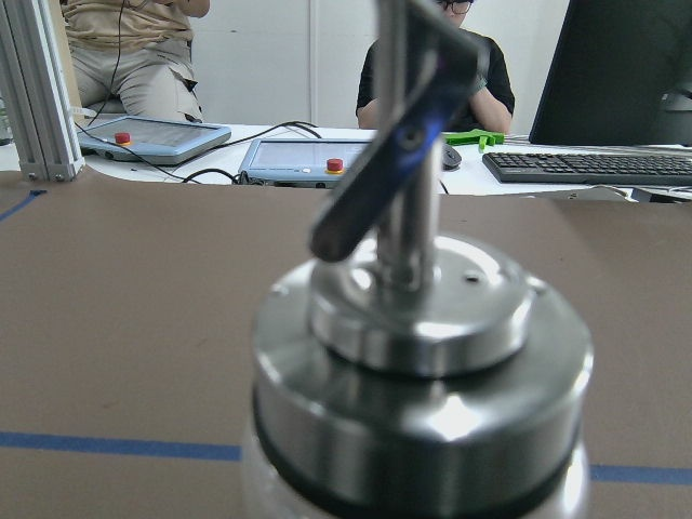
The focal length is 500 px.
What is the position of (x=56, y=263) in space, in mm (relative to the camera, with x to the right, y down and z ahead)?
(-261, 5, 448)

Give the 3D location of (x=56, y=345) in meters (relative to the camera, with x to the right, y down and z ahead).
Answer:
(-0.204, 0.061, 0.350)

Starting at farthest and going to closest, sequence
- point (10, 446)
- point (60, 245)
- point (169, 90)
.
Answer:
point (169, 90), point (60, 245), point (10, 446)

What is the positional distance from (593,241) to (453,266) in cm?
44.1

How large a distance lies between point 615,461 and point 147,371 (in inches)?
11.37

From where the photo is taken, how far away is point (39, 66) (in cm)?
54.2

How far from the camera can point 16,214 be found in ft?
1.752

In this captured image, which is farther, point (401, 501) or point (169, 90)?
point (169, 90)

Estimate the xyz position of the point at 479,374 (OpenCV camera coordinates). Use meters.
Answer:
(0.033, 0.029, 0.125)

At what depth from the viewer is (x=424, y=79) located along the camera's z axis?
113 mm

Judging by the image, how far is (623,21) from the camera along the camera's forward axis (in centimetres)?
62.7

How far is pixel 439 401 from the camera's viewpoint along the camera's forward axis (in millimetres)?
118

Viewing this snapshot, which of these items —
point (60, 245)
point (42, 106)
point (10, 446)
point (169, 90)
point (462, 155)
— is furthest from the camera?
point (169, 90)

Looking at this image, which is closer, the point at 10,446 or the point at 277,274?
the point at 10,446

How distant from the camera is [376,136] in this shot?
12.1cm

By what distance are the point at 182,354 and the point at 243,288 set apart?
0.091m

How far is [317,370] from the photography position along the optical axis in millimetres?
126

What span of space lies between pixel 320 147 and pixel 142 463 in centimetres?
83.0

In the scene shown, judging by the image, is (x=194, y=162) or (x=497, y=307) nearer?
(x=497, y=307)

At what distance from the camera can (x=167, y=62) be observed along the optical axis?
1526 millimetres

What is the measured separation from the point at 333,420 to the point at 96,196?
22.09 inches

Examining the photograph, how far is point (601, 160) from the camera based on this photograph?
3.401 ft

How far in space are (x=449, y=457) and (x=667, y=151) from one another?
123.9 centimetres
